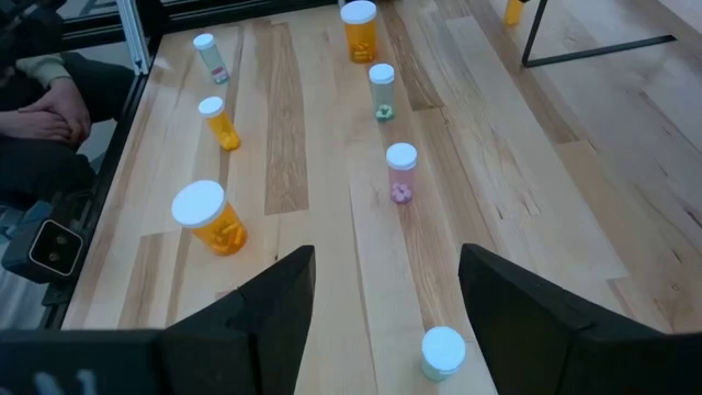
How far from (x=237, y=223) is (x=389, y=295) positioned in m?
0.155

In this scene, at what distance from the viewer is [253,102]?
0.471m

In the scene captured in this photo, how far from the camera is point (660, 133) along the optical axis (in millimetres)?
370

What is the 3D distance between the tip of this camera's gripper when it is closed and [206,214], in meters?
0.226

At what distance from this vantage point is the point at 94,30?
1.948 ft

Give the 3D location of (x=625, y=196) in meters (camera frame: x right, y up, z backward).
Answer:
(0.254, 0.002, -0.332)

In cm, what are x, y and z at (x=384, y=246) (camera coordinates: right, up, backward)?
(2.6, -4.3, -33.2)

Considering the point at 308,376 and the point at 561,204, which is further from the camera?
the point at 561,204

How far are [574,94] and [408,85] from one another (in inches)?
7.67

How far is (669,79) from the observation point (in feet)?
1.353

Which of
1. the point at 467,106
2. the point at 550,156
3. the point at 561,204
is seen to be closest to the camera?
the point at 561,204

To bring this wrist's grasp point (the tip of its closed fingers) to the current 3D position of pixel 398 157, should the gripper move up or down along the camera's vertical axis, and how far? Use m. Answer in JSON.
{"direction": "up", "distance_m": 0.055}

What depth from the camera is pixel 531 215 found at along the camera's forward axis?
333mm

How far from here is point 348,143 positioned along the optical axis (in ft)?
1.347

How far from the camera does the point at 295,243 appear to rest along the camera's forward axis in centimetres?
34.3

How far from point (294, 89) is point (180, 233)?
0.235 m

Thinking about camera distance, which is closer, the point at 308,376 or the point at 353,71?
the point at 308,376

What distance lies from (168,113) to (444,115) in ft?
1.190

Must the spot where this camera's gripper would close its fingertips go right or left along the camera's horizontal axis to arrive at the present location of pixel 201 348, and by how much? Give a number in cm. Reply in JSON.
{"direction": "left", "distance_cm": 3.0}

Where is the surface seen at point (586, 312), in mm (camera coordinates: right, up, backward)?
(42, -21, -65)

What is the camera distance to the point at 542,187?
13.72 inches

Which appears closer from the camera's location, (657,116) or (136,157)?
(657,116)

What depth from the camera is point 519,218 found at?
0.332 meters

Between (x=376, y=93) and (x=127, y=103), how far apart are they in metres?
0.360

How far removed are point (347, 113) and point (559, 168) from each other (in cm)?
24.3

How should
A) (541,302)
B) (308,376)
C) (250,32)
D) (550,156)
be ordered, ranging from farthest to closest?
(250,32) → (550,156) → (308,376) → (541,302)

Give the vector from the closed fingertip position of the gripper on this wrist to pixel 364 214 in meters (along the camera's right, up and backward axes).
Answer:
(-0.002, 0.004, -0.245)
